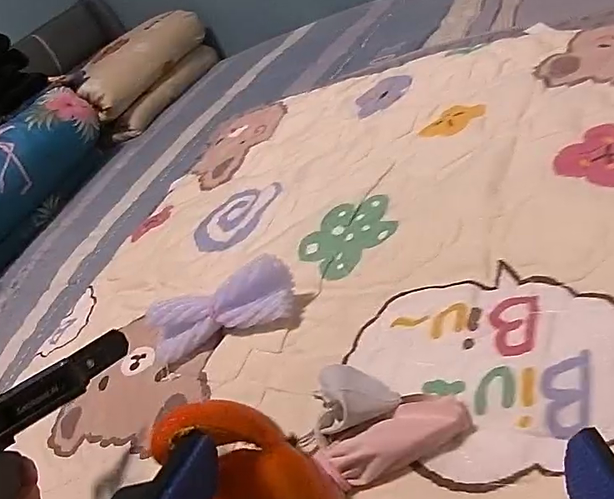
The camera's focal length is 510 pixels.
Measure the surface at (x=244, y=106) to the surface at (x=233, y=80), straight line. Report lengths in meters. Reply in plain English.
About 0.397 m, straight-line.

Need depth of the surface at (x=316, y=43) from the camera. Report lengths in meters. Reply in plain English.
That's 1.372 m.

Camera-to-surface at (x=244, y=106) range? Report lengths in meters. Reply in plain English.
1.188 m or so.

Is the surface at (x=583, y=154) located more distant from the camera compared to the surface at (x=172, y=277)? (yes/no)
No

